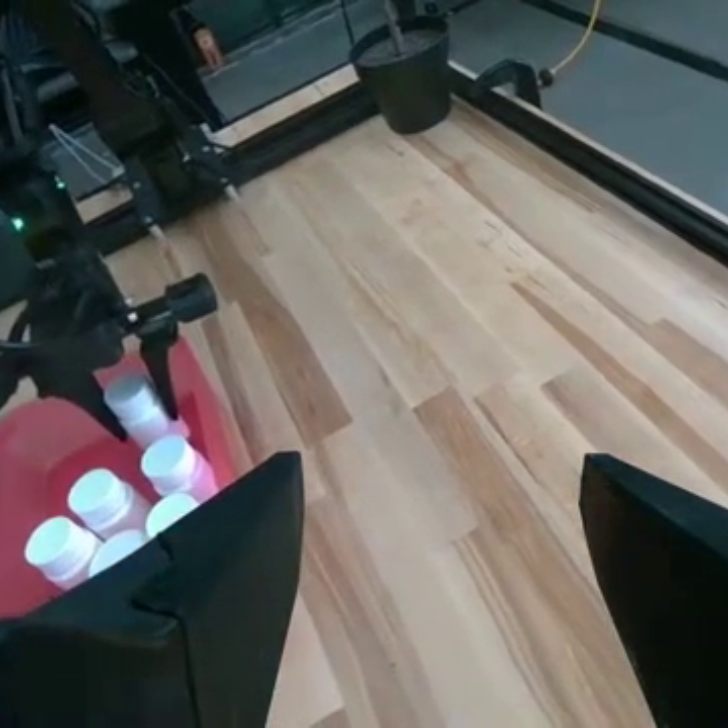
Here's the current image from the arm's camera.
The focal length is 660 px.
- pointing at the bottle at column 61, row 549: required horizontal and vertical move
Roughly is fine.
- Left: 9 in, down: 8 in
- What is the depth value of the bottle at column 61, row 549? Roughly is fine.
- 17 in
